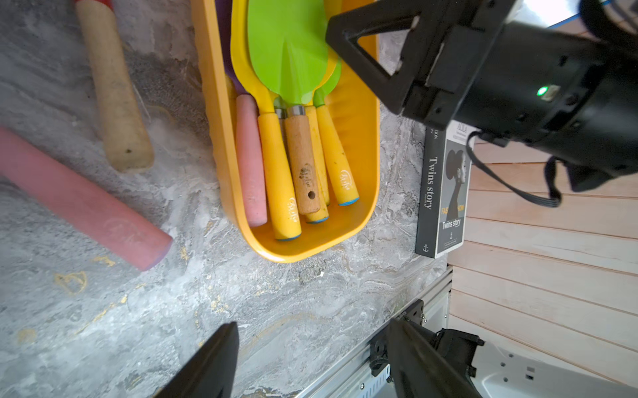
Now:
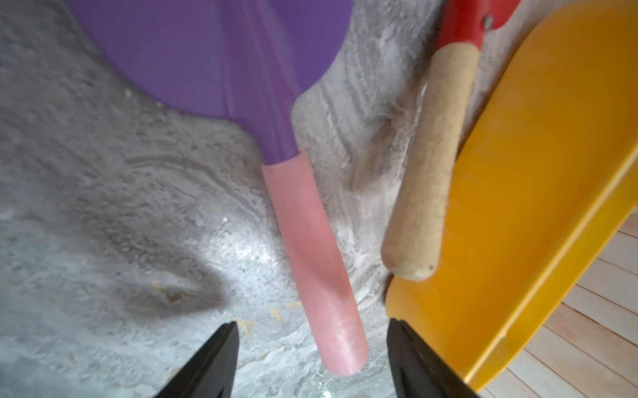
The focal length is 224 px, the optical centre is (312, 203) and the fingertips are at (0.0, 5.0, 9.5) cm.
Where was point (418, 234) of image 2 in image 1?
[109, 135]
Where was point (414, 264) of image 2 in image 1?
[112, 153]
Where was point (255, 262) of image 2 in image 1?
[39, 222]
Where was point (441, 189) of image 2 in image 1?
[111, 98]
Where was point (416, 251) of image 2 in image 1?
[110, 145]
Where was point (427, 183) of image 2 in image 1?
[101, 100]
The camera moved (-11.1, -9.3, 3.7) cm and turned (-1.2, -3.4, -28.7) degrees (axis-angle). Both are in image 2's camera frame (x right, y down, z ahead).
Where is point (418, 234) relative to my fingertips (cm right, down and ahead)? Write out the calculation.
Match in image 1: (109, 135)
Lens distortion: small
With the camera's turn undone = (109, 135) rotated by (1.2, 3.4, 28.7) degrees = (185, 50)
Parallax in x = 185 - 418 = -233 px
Pixels from centre = 185 - 312 = -127 px
Depth = (focal length * move right - pixels from centre * move ahead) / parallax = (224 * (-11.1) - (-127) * 3.7) / (-233) = (-2486.4 - (-469.9)) / (-233) = -2016.5 / (-233) = 8.7 cm
Right of the camera = (x - centre x) * depth / focal length = (418 - 312) * 8.7 / 224 = 4.1 cm
Down from the camera = (y - centre y) * depth / focal length = (234 - 203) * 8.7 / 224 = 1.2 cm
Offset = (right, down, depth) - fingertips = (4.1, 1.2, 8.7) - (0.0, 5.0, 9.5) = (4.1, -3.8, -0.8) cm
If I closed now, would that point be between the fingertips? no
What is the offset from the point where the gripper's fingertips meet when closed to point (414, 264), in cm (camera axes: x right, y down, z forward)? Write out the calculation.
Match in image 1: (112, 153)
Lens distortion: small
With the camera's turn undone = (112, 153) rotated by (1.2, 3.4, 28.7) degrees = (180, 67)
Parallax in x = 180 - 414 = -234 px
Pixels from centre = 180 - 312 = -132 px
Depth = (focal length * move right - pixels from centre * move ahead) / parallax = (224 * (-11.1) - (-132) * 3.7) / (-234) = (-2486.4 - (-488.4)) / (-234) = -1998 / (-234) = 8.5 cm
Right of the camera = (x - centre x) * depth / focal length = (414 - 312) * 8.5 / 224 = 3.9 cm
Down from the camera = (y - centre y) * depth / focal length = (264 - 203) * 8.5 / 224 = 2.3 cm
Offset = (right, down, depth) - fingertips = (3.9, 2.3, 8.5) - (0.0, 5.0, 9.5) = (3.9, -2.7, -1.0) cm
If I closed now, would that point be between the fingertips? no
